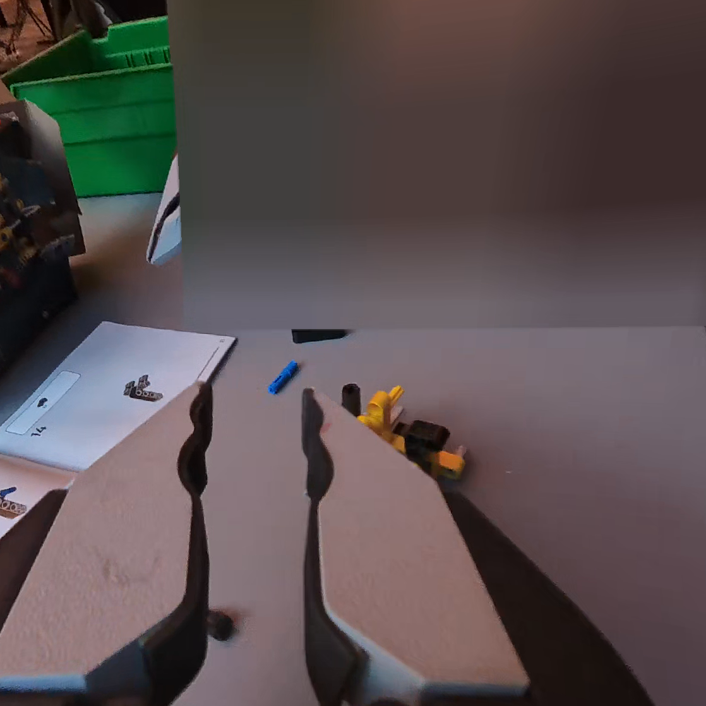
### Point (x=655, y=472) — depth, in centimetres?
23.5 cm.

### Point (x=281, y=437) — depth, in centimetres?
25.2 cm.

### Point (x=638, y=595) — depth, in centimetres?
19.2 cm.

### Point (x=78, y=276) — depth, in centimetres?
38.8 cm.

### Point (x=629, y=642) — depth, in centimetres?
17.9 cm.

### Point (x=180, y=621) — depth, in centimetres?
6.2 cm.

